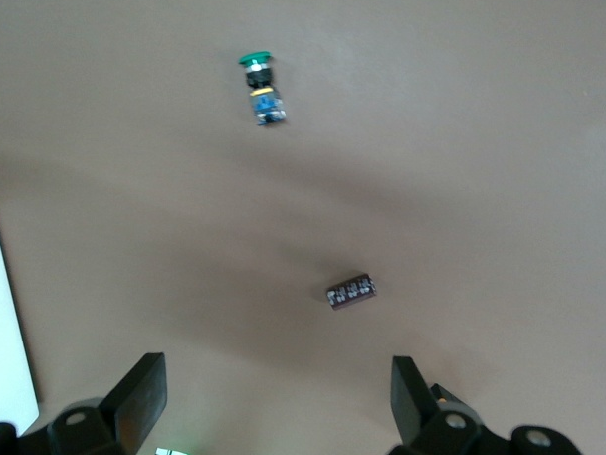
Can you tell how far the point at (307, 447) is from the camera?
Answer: About 62.8 cm from the camera.
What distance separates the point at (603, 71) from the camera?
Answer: I'd estimate 43.1 cm.
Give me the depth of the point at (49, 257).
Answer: 55.5 cm from the camera.
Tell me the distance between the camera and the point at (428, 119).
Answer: Around 46.0 cm.
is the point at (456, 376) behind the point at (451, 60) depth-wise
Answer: yes
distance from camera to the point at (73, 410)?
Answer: The point at (73, 410) sits about 13.9 cm away.
